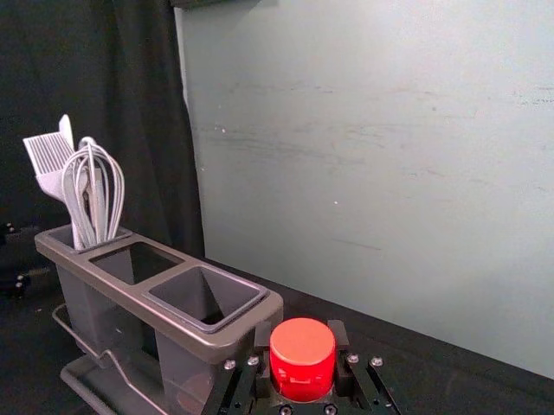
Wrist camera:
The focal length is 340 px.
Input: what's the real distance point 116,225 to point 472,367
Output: 15.2in
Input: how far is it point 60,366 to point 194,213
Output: I get 24.9in.
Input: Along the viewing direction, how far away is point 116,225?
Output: It's 11.2in away.
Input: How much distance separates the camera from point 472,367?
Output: Roughly 14.3in from the viewpoint.
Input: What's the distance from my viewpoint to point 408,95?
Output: 24.2in.
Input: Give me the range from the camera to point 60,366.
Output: It's roughly 14.3in from the lens.
